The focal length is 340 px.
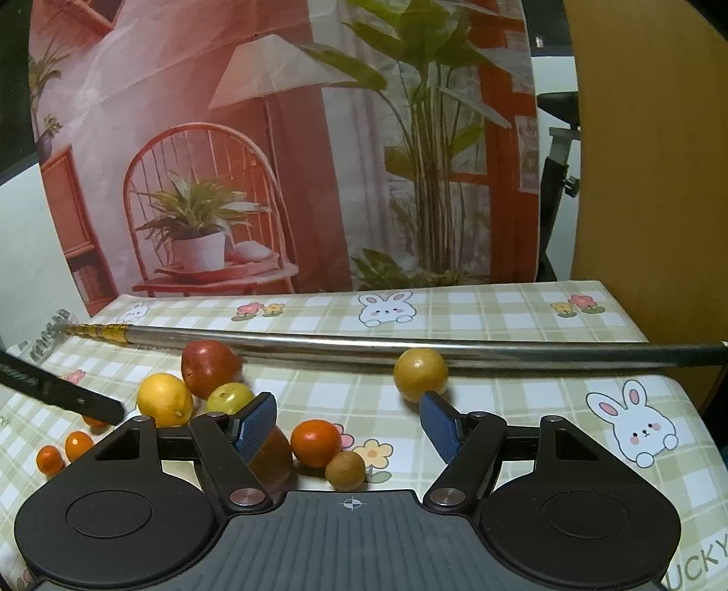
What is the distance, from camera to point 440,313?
406mm

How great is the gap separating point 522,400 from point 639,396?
0.125m

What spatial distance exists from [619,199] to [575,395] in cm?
28.1

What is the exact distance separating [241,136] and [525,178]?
1.767 feet

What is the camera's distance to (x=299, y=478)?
0.236 meters

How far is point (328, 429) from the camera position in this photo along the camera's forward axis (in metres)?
0.240

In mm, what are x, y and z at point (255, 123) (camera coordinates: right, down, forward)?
(-177, -363, 543)

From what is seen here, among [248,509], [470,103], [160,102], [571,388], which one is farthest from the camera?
[160,102]

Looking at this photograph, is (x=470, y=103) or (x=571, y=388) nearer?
(x=571, y=388)

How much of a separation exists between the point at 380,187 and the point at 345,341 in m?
0.371

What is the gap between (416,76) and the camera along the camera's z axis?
46.9 cm

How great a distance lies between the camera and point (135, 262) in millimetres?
734

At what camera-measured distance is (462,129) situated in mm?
508

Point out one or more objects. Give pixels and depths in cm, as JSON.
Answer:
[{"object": "backdrop", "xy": [272, 159], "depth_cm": 58.1}]

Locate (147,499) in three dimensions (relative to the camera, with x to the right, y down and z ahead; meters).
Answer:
(-0.039, 0.035, 0.050)

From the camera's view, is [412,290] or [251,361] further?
[412,290]

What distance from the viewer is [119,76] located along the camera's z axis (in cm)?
47.8

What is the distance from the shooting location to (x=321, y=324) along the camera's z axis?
42.3cm
